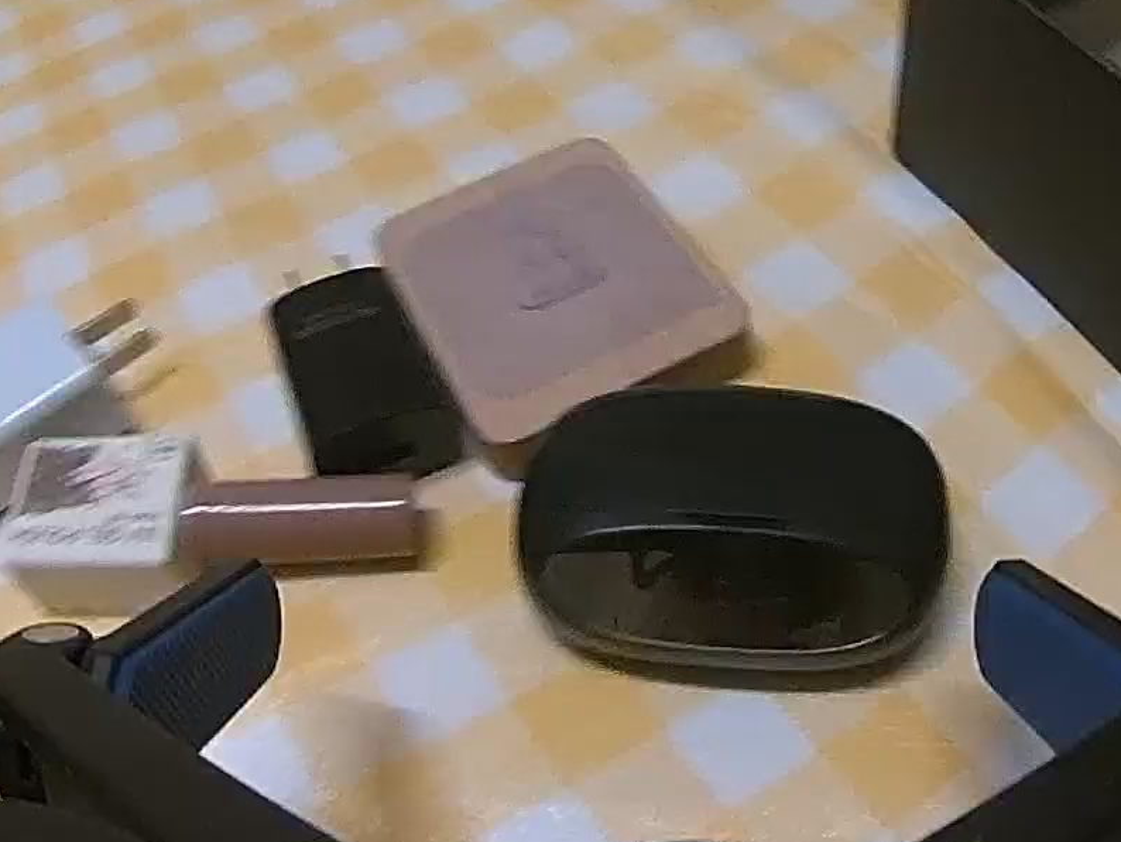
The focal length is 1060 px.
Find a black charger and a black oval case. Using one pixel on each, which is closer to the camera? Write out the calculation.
Black charger: at (359, 375), depth: about 21.3 cm
Black oval case: at (733, 523), depth: about 17.7 cm
Depths: 17.7 < 21.3
Closer: black oval case
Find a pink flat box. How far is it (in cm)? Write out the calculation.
Position in the image: (564, 283)
Edge pixels: (428, 355), (690, 235)
Span in pixels = sqrt((690 - 428)^2 + (355 - 235)^2) = 288 px
Actual span: about 6.5 cm
Depth = focal length * actual span / span in pixels = 1060 * 6.5 / 288 = 23.9 cm
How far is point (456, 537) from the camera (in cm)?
20.7
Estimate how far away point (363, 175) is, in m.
0.282
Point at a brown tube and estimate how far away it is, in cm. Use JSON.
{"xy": [307, 519], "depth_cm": 19.6}
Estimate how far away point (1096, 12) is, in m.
0.278
